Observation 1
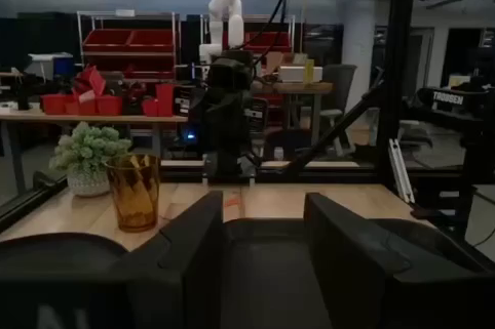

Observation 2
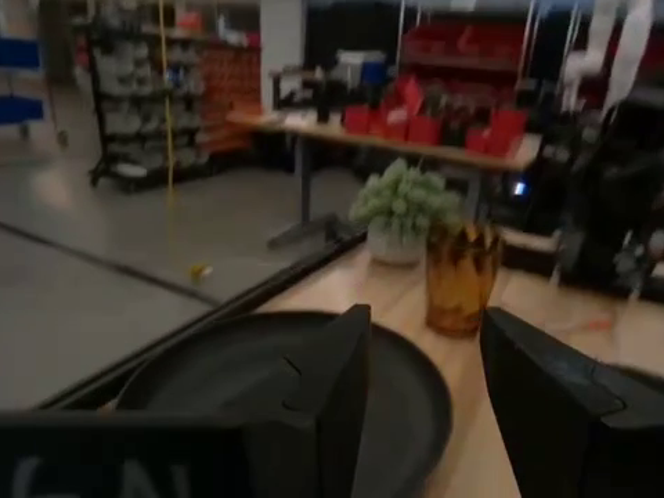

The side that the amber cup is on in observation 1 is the left.
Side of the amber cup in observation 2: right.
